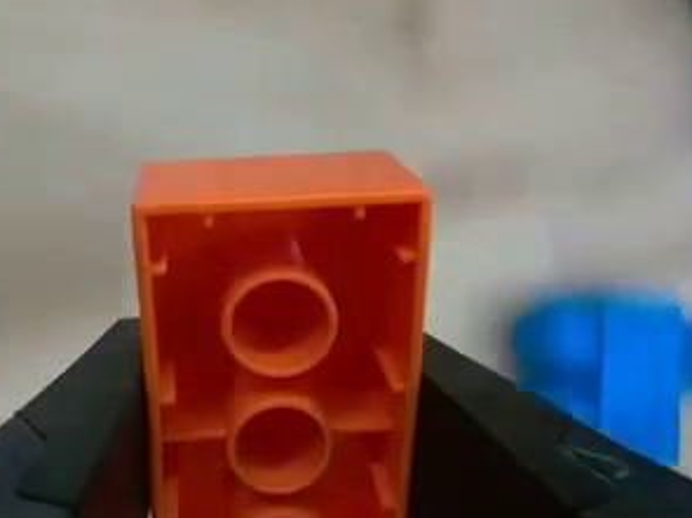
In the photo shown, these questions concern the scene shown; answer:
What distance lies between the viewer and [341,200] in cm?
7.9

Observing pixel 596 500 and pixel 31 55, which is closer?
pixel 596 500

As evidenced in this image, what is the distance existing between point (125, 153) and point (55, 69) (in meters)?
0.04

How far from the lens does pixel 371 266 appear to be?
8.4 cm

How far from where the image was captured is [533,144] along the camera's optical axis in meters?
0.32

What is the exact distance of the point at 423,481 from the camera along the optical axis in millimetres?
89

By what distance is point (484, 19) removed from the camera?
1.014 ft

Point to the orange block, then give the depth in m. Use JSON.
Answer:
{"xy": [282, 404], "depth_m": 0.082}

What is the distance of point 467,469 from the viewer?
3.10 inches

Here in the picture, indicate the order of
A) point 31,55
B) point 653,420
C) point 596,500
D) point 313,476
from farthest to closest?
point 653,420, point 31,55, point 313,476, point 596,500

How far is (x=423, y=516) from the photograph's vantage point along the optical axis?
0.09m

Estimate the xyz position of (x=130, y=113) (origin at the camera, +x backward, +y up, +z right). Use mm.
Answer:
(-244, 49, -72)

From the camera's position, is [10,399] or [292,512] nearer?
[292,512]

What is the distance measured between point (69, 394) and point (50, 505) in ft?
0.07

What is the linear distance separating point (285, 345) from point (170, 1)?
199mm

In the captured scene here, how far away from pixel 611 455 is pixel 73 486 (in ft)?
0.15

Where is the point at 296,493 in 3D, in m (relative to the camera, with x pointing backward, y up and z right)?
(-0.091, -0.027, -0.006)

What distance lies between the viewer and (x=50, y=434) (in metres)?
0.07
